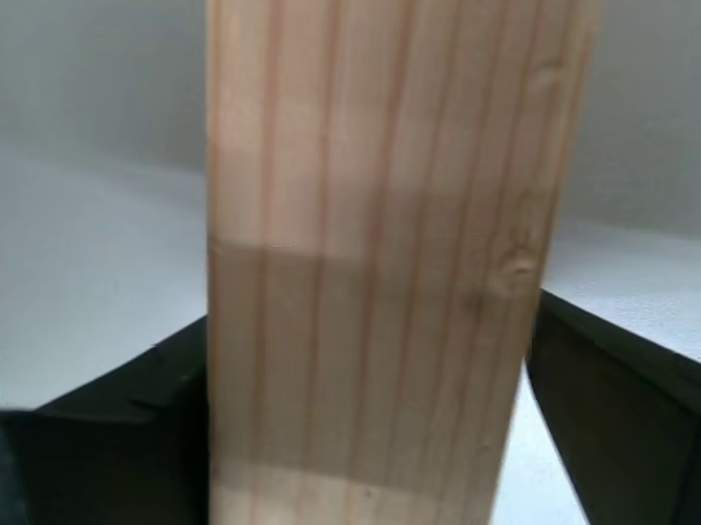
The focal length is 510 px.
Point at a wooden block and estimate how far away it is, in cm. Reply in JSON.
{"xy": [401, 43], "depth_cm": 5.6}
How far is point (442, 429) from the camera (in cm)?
7.0
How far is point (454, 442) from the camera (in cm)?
7.1
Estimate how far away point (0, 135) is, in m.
0.133
